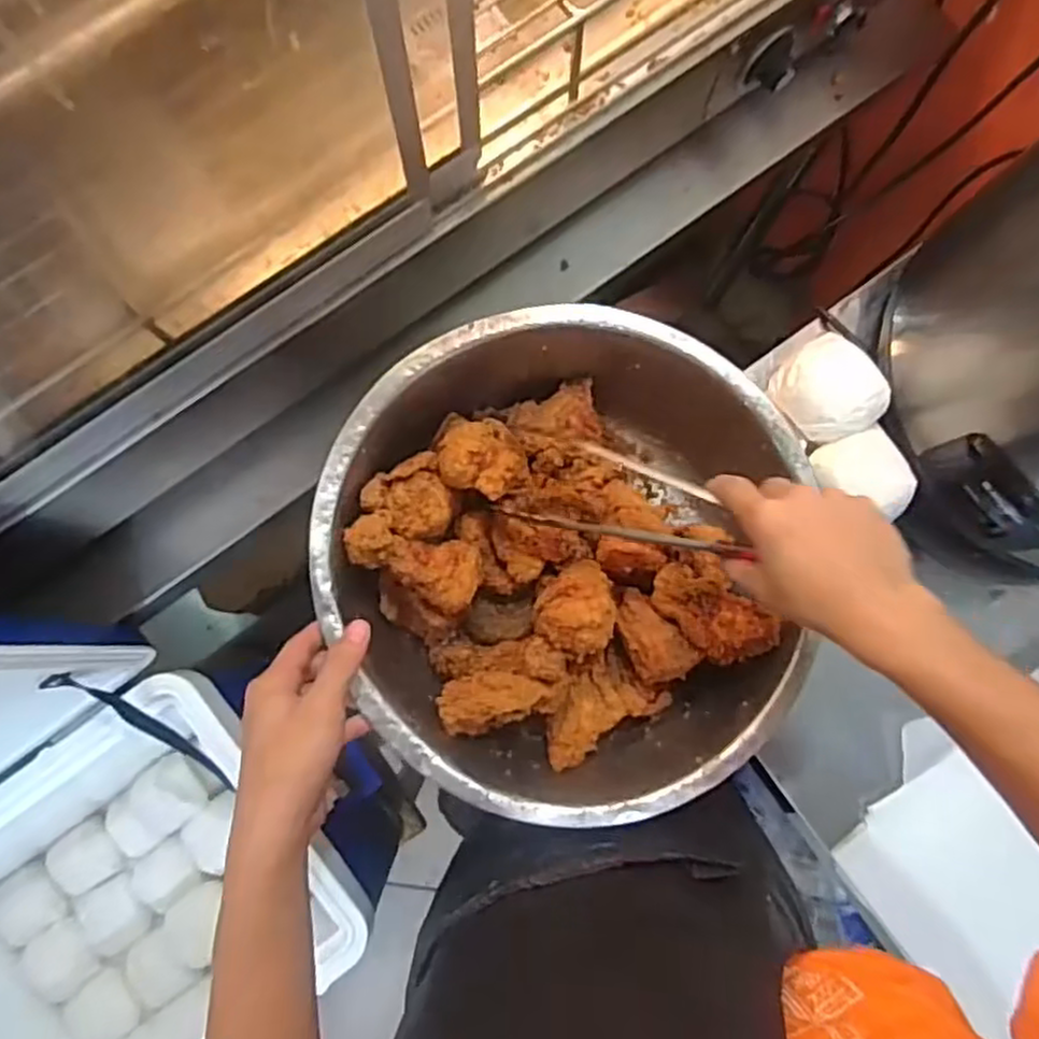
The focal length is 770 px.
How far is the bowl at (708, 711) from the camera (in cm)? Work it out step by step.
Edges: (561, 305), (561, 826)
Real size: about 42.1 cm
Size in pixels = 826 - 305 = 521 px
Distance = focal length * real size / size in pixels = 770 * 42.1 / 521 = 62.2 cm
